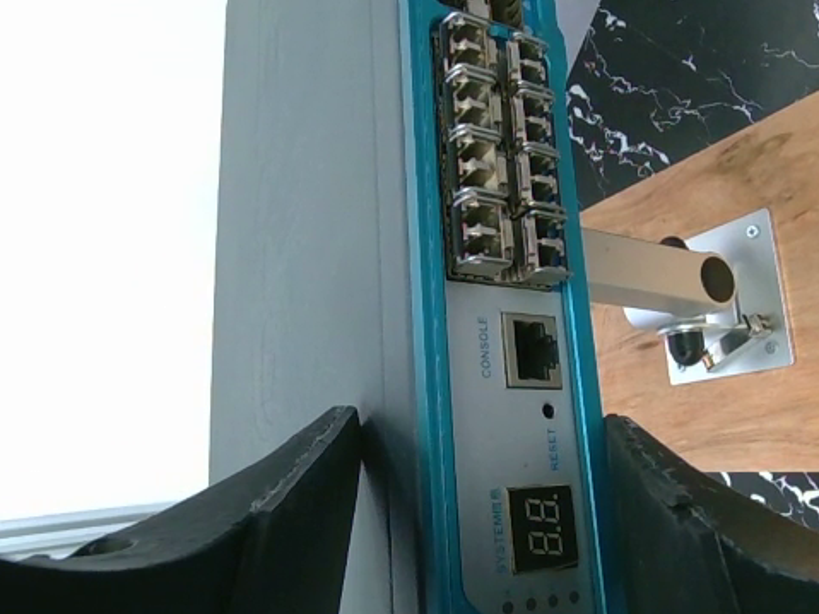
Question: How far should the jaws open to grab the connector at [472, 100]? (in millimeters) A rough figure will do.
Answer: 11 mm

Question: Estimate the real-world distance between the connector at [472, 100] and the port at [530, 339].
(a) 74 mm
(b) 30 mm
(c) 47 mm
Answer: c

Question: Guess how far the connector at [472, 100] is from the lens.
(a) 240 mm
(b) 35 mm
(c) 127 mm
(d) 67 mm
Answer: c

